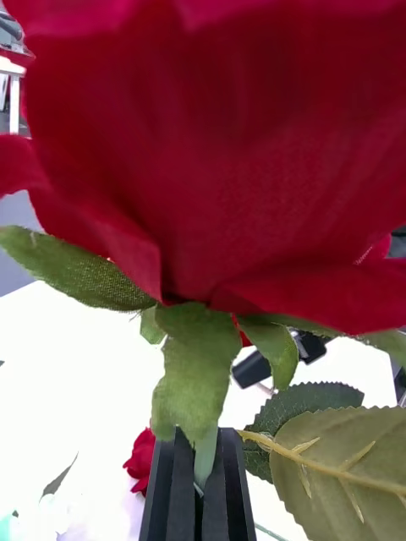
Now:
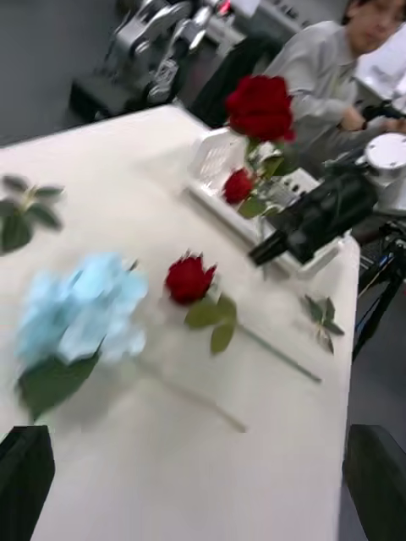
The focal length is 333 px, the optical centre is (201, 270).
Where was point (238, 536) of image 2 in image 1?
out of view
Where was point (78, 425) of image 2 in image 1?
out of view
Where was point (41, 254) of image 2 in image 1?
out of view
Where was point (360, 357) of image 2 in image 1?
out of view
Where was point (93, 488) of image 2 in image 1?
out of view
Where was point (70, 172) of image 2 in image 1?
[24, 334]
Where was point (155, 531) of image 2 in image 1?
out of view
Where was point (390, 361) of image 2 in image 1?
out of view
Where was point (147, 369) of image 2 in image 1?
out of view
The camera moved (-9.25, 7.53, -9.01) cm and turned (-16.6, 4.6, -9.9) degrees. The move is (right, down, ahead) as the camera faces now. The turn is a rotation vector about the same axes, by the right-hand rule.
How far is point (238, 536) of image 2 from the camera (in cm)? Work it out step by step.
In image 1: out of view, so can't triangulate
Estimated depth ≈ 35.0 cm
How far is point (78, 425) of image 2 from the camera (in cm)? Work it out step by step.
In image 1: out of view, so can't triangulate
Estimated depth ≈ 34.8 cm
